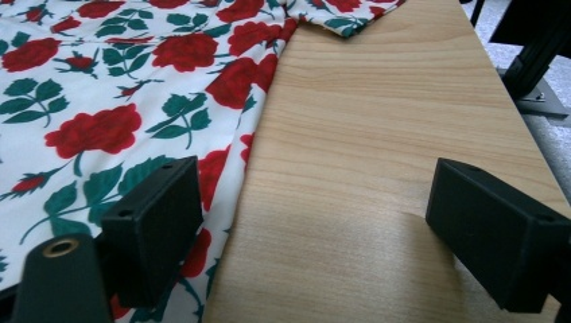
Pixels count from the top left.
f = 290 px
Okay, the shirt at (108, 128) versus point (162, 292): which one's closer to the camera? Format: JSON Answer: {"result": "point (162, 292)"}
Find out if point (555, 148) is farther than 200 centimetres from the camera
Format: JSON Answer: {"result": false}
